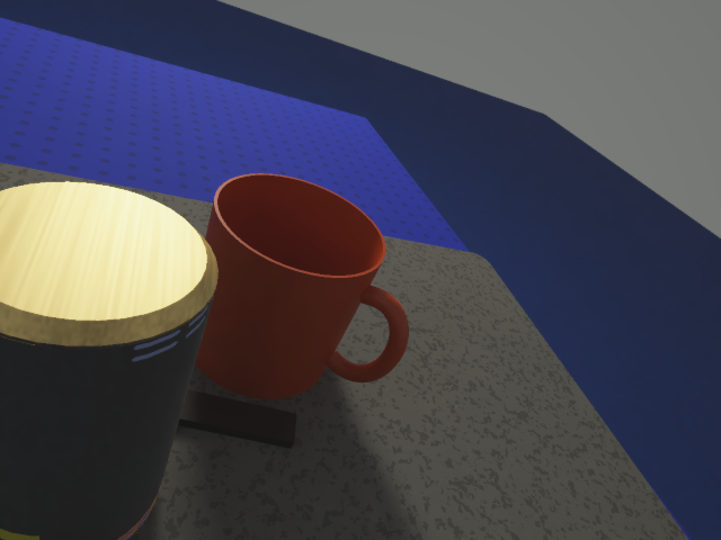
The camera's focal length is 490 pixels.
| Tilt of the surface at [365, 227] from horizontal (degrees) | 88 |
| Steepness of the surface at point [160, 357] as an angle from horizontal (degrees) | 90 |
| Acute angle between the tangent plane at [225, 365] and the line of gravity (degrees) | 1 |
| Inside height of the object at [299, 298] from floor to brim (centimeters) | 7.9 |
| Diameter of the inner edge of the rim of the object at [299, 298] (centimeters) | 8.6 |
